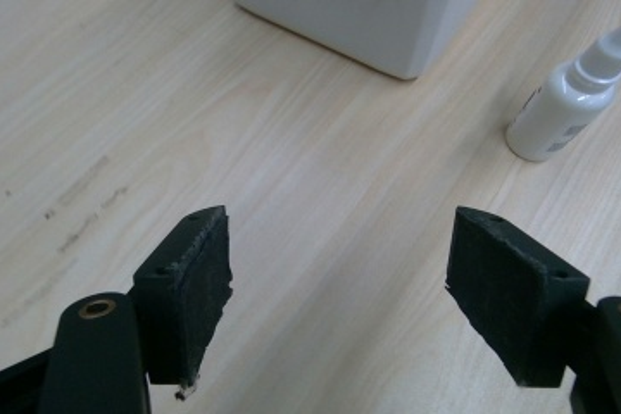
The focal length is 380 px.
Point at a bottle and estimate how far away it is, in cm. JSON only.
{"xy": [577, 95], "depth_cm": 17.2}
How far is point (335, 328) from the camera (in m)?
0.188
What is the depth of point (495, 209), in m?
0.208
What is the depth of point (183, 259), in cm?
7.4
